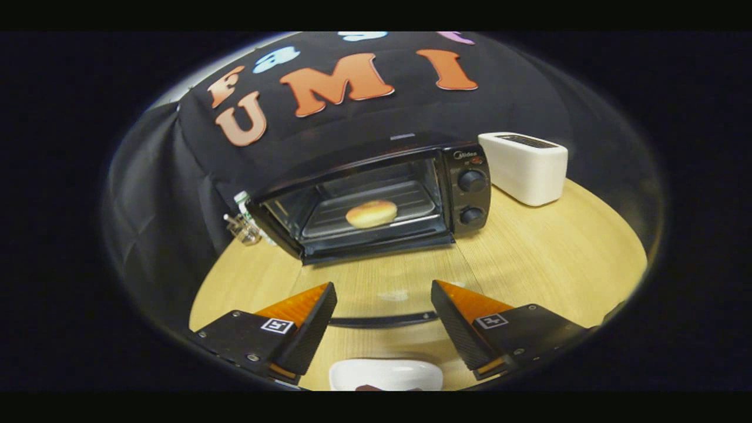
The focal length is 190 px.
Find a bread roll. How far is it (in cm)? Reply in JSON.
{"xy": [374, 213], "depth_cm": 28.2}
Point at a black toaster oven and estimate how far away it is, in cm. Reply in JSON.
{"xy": [442, 172], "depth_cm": 22.9}
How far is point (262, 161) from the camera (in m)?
0.660
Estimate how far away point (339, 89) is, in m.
0.480
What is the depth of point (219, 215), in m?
0.771
